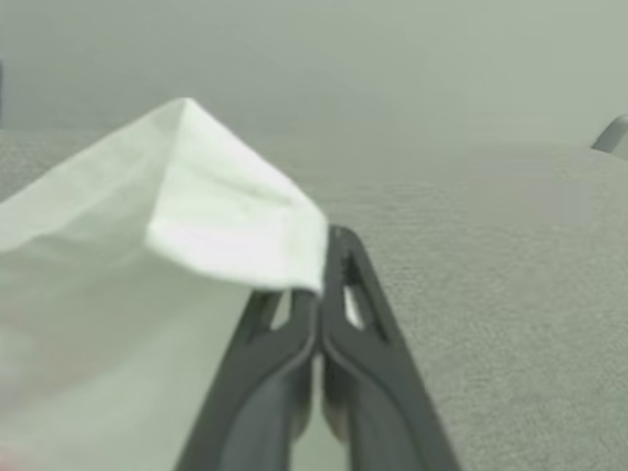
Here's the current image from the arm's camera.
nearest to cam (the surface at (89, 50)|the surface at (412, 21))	the surface at (89, 50)
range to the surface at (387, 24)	731 millimetres
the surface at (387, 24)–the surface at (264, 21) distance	151 millimetres
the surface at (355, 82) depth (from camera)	778 millimetres
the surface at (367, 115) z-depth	828 millimetres
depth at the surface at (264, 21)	664 millimetres
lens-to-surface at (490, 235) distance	410 millimetres
